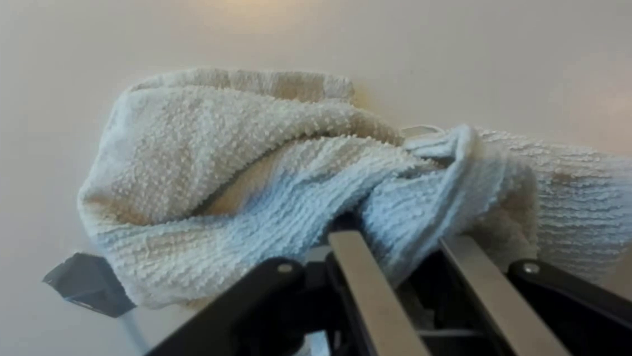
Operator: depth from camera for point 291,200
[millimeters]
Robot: Roughly 145 mm from the viewpoint.
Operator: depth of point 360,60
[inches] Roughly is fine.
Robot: The depth is 7 in.
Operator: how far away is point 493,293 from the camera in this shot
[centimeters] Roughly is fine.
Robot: It's about 10 cm away.
